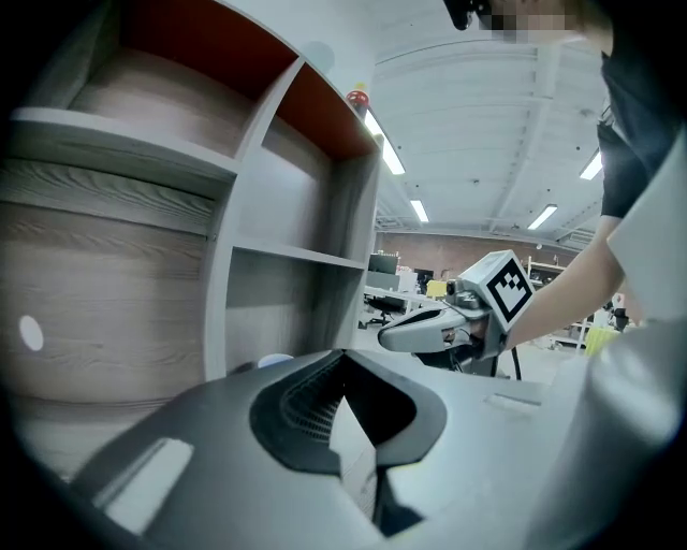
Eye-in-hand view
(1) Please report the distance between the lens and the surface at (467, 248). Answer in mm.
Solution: Roughly 3621 mm.
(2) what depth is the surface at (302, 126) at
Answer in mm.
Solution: Roughly 269 mm.
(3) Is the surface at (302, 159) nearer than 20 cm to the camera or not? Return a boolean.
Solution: False
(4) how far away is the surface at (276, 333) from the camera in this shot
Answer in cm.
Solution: Roughly 32.8 cm.
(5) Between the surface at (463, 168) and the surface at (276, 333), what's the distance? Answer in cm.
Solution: Roughly 319.4 cm.
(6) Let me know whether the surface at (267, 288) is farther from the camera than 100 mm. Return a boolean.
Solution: True
